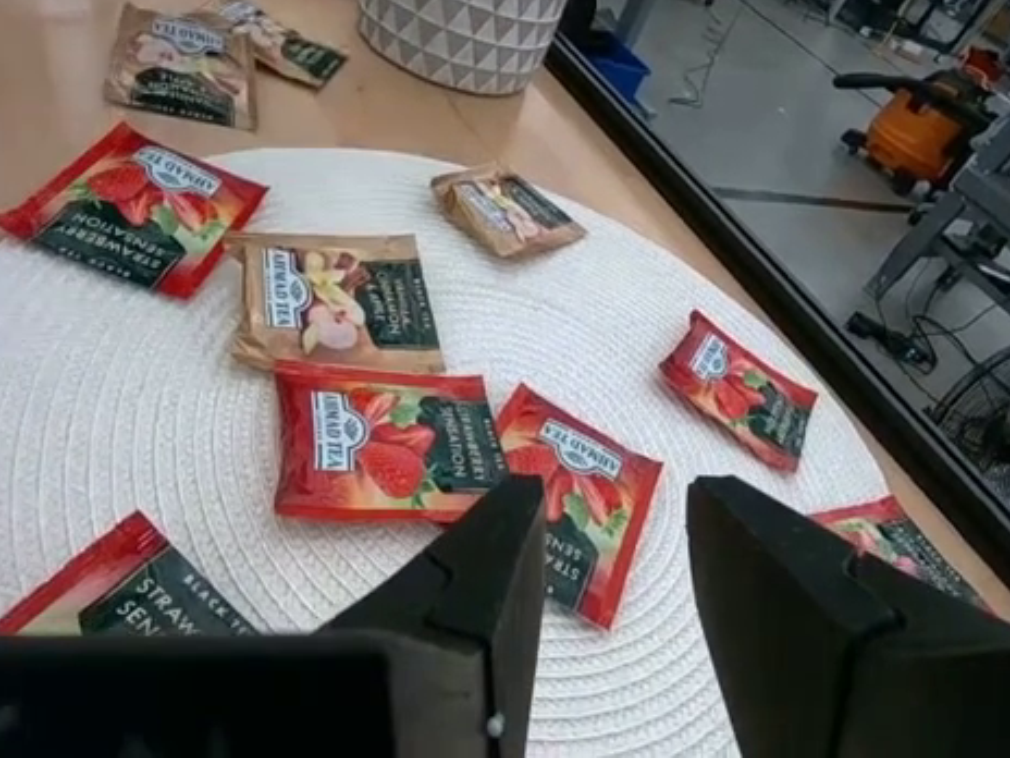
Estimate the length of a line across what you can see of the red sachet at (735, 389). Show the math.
Actual size ≈ 7.1 cm
Edges: (677, 349), (804, 437)
Size in pixels = sqrt((804 - 677)^2 + (437 - 349)^2) = 155 px
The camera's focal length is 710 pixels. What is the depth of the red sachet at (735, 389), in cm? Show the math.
Depth = focal length * actual size / size in pixels = 710 * 7.1 / 155 = 32.5 cm
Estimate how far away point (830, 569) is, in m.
0.070
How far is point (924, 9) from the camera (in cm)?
455.5
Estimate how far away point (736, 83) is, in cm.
368.4
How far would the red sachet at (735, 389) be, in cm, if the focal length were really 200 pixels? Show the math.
Depth = focal length * actual size / size in pixels = 200 * 7.1 / 155 = 9.2 cm
